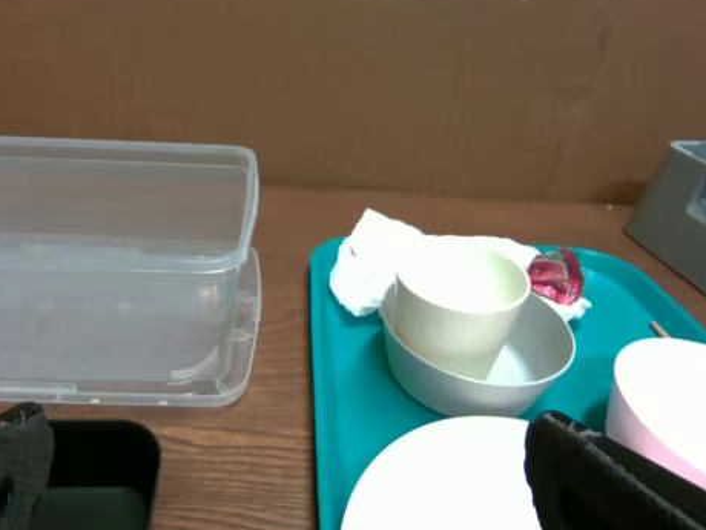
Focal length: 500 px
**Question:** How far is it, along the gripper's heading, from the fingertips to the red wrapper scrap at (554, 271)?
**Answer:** Close to 28.6 centimetres.

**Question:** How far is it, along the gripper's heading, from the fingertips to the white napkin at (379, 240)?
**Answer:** Close to 33.7 centimetres.

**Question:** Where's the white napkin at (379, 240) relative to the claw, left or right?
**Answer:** Looks like right.

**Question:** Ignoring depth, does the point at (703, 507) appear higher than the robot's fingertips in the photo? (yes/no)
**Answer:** No.

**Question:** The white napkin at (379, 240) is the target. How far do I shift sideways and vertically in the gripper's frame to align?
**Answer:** Aligning the claw with the white napkin at (379, 240) in the gripper's frame takes 7.8 centimetres to the right and 11.4 centimetres down.

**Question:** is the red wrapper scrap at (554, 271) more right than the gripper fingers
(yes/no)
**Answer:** yes

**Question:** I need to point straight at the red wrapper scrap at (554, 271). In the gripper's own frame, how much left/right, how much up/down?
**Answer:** Move the gripper 21.4 centimetres to the right and 11.8 centimetres down.

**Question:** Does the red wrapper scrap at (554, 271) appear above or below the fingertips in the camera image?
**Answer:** In the camera image, the red wrapper scrap at (554, 271) is above the fingertips.

